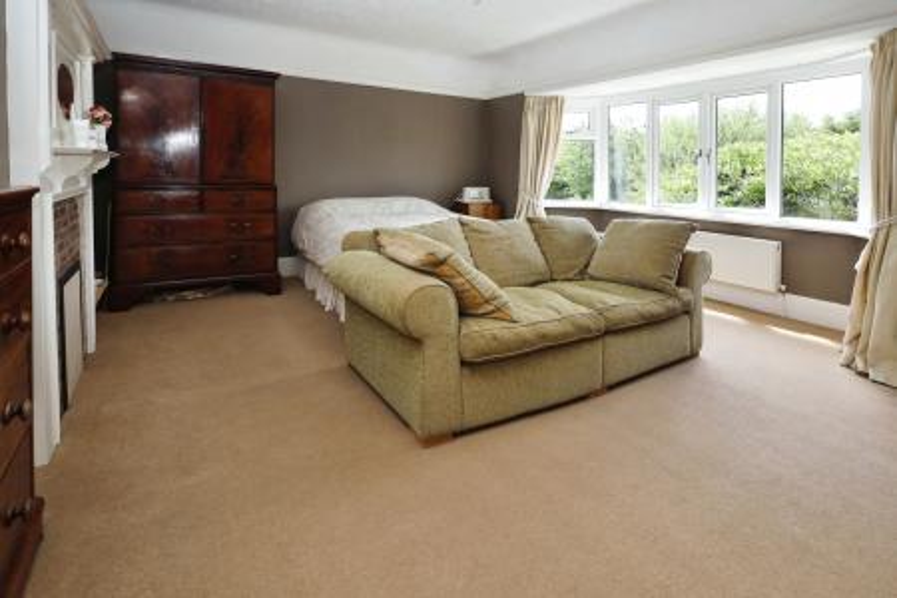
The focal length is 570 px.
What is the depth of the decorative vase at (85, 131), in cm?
303.1
